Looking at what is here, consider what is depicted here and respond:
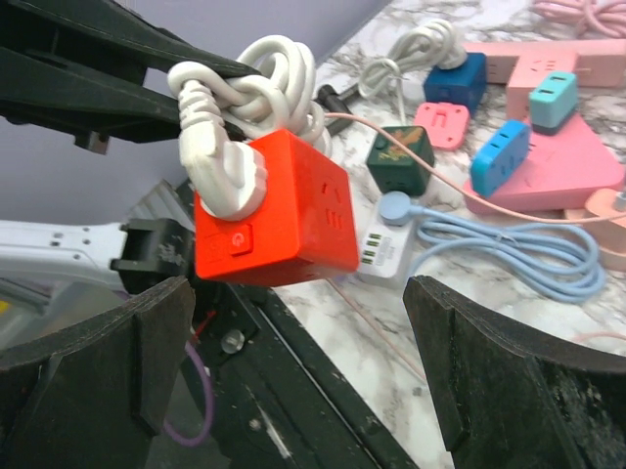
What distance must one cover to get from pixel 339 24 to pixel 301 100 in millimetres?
664

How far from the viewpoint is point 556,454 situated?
0.215 feet

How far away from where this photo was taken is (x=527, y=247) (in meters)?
0.374

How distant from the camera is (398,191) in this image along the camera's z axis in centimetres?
43.1

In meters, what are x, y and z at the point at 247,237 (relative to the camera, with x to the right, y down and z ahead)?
(-0.029, 0.001, 0.165)

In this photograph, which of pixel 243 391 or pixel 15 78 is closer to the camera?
pixel 15 78

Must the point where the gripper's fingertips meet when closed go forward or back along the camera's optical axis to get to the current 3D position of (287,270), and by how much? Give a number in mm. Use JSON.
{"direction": "forward", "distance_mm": 24}

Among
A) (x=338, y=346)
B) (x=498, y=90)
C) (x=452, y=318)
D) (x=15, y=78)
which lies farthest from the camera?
(x=498, y=90)

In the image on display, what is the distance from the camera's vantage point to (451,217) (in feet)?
1.328

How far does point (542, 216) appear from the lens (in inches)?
15.54

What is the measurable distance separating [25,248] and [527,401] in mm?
459

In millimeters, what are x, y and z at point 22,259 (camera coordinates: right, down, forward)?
(-296, 23, 384)

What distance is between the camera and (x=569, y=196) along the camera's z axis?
348 millimetres

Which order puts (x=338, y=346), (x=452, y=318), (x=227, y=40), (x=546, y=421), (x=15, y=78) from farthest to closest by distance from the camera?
(x=227, y=40) → (x=338, y=346) → (x=15, y=78) → (x=452, y=318) → (x=546, y=421)

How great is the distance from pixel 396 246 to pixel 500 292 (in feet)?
0.368

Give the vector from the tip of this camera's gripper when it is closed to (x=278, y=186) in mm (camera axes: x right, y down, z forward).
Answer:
(-10, -41, 13)

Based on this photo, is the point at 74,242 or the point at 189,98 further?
the point at 74,242

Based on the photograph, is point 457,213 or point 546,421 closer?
point 546,421

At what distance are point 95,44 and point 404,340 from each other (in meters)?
0.352

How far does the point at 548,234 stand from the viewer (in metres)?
0.376

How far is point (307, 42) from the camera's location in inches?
28.50

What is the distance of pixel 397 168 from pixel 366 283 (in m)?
0.136

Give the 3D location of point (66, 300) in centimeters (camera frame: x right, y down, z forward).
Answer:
(-42.4, 10.9, 64.5)

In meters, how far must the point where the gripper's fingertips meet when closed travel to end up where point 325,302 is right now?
0.310

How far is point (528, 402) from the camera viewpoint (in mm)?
69

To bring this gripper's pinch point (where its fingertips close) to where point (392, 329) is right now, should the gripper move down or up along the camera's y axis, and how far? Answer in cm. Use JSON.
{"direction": "down", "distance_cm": 7.9}

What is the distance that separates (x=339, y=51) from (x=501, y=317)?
0.695 m
